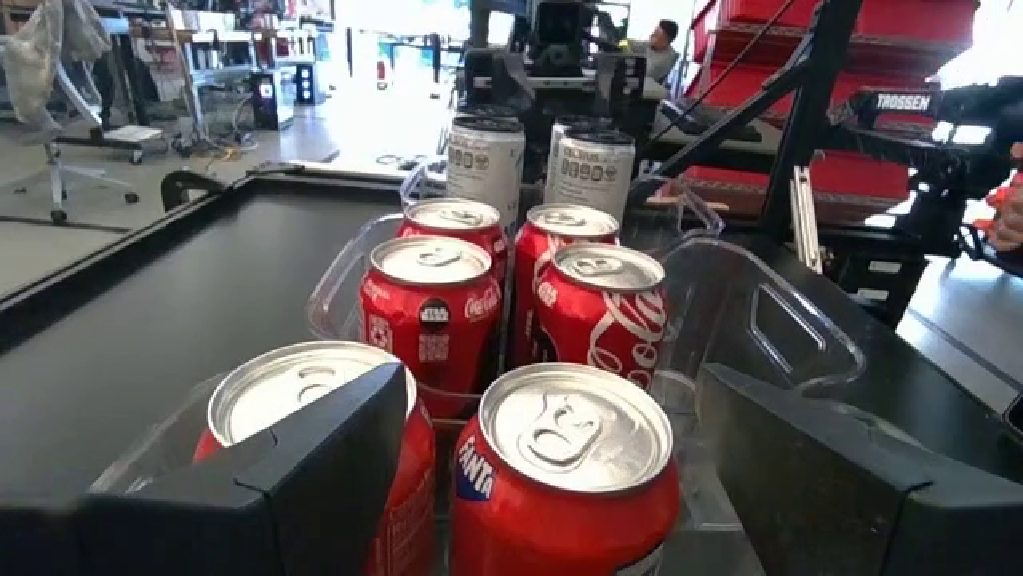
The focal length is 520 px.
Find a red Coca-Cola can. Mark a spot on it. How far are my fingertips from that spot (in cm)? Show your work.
Where the fingertips would meet: at (564, 383), depth ≈ 11.0 cm
Red Coca-Cola can: at (566, 474), depth ≈ 12.6 cm
Forward = object depth − fingertip depth = 12.6 − 11.0 = 1.6 cm
Right of the fingertips ≈ 0.2 cm
Down from the fingertips ≈ 2.5 cm
Straight-line distance = √(forward² + right² + down²) = √(1.6² + 0.2² + 2.5²) = 3.0 cm
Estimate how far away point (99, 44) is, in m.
3.202
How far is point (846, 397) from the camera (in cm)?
38.7
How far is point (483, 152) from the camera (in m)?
0.371
